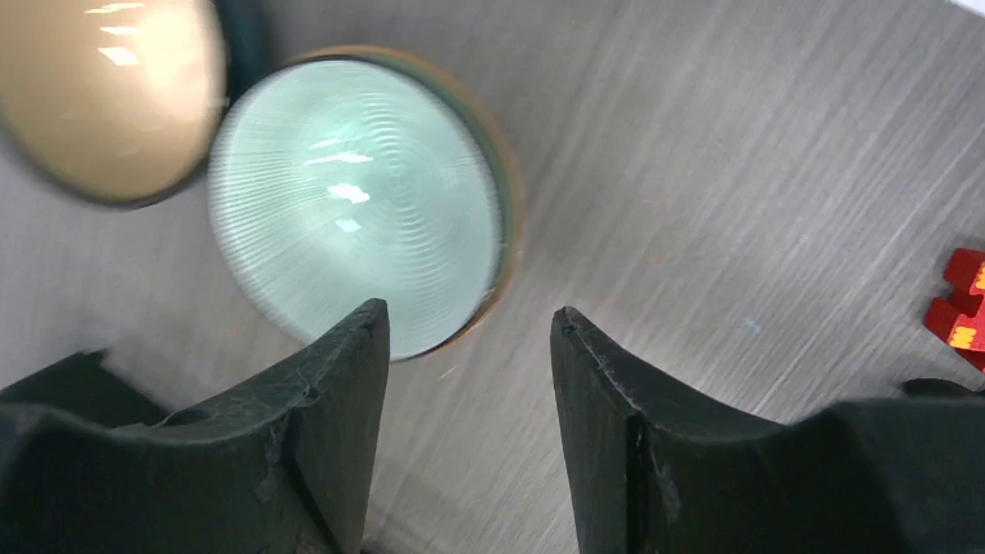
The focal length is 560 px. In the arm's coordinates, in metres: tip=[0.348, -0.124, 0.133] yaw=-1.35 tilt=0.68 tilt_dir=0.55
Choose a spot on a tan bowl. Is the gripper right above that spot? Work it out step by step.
Tan bowl: pixel (97, 40)
Where the gripper would land: (504, 272)
Error right in the image ≈ -0.182 m
Error up in the image ≈ 0.085 m
Image right, in the arm's axes = (cos(yaw), sin(yaw)) = (cos(-1.35), sin(-1.35)) = (0.219, -0.976)
Image up, in the arm's axes = (-sin(yaw), cos(yaw)) = (0.976, 0.219)
Move = error right · image right + error up · image up = -0.182 · (0.219, -0.976) + 0.085 · (0.976, 0.219) = (0.043, 0.196) m
Goal = tip + move = (0.348, -0.124) + (0.043, 0.196) = (0.391, 0.072) m
Distance to move = √(0.043² + 0.196²) = 0.201 m
Lined up (within 0.02 m)? 0.201 ≥ 0.02, so no
